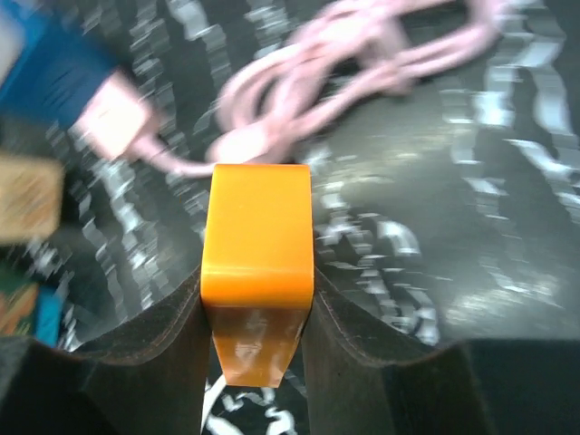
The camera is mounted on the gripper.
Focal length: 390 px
Q1. Which way, closer to the camera or farther from it, must the orange block near column 256, row 290 be carried to arrive at the beige cube near column 0, row 189?
A1. Farther.

Q2. To get the beige cube near column 0, row 189 over to the orange block near column 256, row 290, would it have to go right or left in the image?
A2. Right.

Q3. Is the orange block near column 256, row 290 wider than 63mm across? Return a boolean.
A3. False

Q4. I need the image direction: is the beige cube near column 0, row 189 up or down from the orange block near column 256, row 290 in this shot?
A4. Up.

